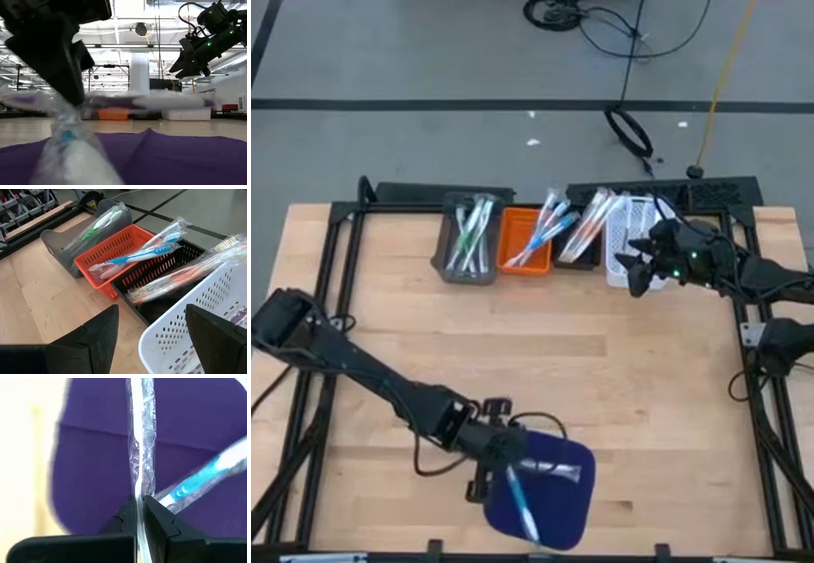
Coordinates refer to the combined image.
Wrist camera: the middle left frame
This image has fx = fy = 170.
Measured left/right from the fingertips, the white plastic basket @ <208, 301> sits 8.5 centimetres right.
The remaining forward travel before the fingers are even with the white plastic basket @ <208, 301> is 10.1 centimetres.
